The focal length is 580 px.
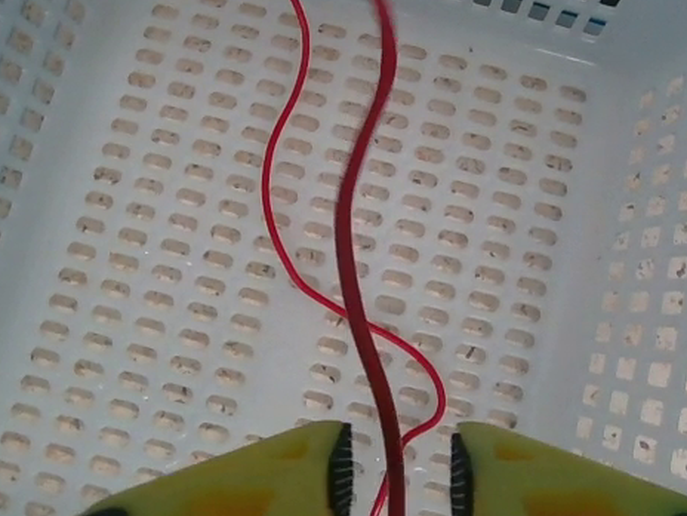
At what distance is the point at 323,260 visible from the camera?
0.209m

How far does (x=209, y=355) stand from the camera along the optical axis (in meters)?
0.208

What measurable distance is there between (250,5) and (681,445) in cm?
20.5

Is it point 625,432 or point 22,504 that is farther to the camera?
point 22,504

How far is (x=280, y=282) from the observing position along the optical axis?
209 millimetres

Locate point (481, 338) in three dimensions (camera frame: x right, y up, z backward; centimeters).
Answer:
(5.0, -2.9, -20.4)

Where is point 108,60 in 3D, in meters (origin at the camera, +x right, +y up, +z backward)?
(-0.088, 0.074, -0.221)

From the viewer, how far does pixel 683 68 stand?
0.171 m

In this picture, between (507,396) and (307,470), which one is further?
(507,396)

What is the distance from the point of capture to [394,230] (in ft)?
0.688

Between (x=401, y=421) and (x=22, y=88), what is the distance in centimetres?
17.3

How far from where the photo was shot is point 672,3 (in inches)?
6.62

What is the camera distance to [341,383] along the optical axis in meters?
0.204

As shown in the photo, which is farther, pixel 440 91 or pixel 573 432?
pixel 440 91

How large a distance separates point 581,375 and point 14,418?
195 millimetres

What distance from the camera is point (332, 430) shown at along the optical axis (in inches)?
3.35

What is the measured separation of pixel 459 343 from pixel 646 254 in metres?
0.069

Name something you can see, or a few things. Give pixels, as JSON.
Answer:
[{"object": "red cable", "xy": [347, 257]}, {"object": "thinner red strand", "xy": [267, 180]}]
